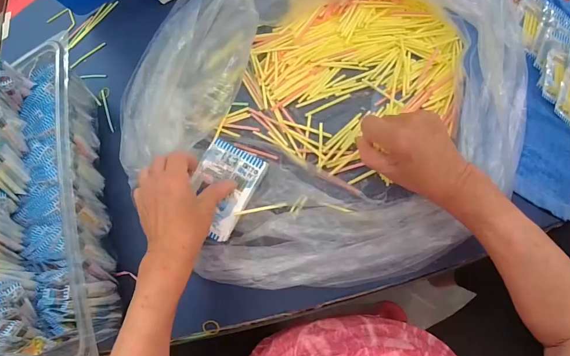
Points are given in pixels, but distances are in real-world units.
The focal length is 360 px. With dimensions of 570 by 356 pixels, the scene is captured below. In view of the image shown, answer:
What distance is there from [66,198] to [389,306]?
2.785 ft

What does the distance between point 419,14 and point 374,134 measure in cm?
23.2

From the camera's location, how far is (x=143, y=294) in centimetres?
31.4

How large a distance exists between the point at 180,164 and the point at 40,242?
215 millimetres

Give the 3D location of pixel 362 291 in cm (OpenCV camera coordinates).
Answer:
(9.0, 12.5, 38.6)

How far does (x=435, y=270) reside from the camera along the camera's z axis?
0.380 meters

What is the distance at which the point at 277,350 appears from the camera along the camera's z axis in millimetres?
363

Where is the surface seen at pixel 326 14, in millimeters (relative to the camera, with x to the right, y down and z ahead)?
(63, -224, 453)

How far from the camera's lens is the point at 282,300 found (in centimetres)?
39.6

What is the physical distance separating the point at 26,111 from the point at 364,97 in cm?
47.1

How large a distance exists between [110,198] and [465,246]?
0.468 m

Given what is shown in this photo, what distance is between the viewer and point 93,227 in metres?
0.422

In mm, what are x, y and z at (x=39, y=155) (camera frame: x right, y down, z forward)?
(-323, -42, 397)

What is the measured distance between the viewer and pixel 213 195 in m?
0.387

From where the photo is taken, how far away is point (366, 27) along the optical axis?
0.434m

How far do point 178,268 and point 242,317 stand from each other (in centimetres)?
12.5

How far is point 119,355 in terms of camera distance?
0.287 meters

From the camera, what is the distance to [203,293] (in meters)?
0.420
